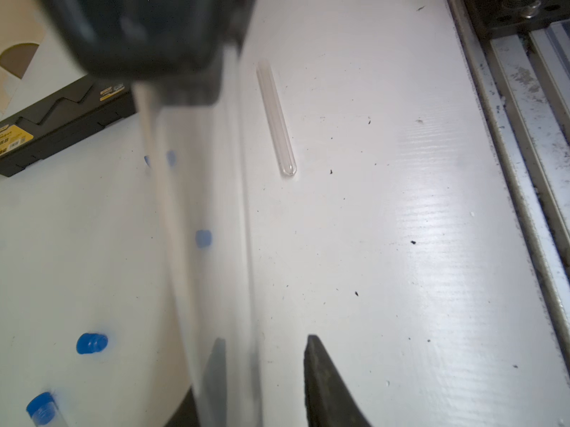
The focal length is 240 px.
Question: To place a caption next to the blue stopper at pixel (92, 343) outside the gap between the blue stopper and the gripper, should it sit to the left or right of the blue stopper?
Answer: left

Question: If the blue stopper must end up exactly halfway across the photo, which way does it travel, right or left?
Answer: right

